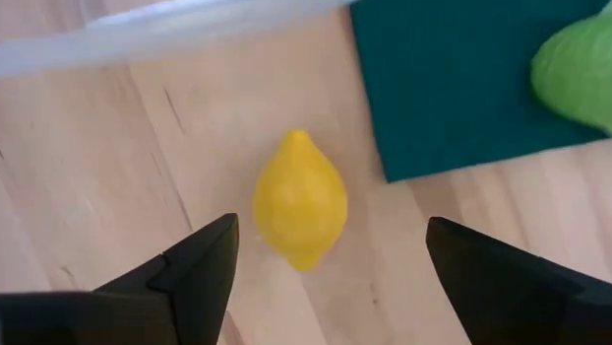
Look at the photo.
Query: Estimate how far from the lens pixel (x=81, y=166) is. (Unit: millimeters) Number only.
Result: 173
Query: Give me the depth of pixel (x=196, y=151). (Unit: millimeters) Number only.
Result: 171
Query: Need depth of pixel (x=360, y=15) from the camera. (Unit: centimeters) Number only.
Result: 16
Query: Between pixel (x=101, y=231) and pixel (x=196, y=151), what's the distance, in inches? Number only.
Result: 3
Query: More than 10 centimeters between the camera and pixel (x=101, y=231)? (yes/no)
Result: Yes.
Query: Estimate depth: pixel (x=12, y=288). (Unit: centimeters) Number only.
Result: 18
